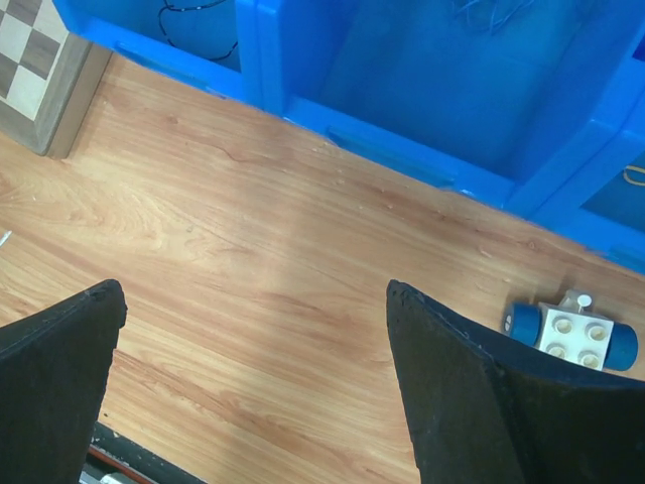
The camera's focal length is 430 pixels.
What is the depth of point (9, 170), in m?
0.380
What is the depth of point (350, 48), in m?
0.286
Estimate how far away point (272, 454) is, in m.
0.323
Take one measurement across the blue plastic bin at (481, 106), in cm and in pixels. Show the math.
Physical span ~ 16.3 cm
Opposite edges: (265, 107), (630, 107)
Span in the image = 630 - 265 = 365 px
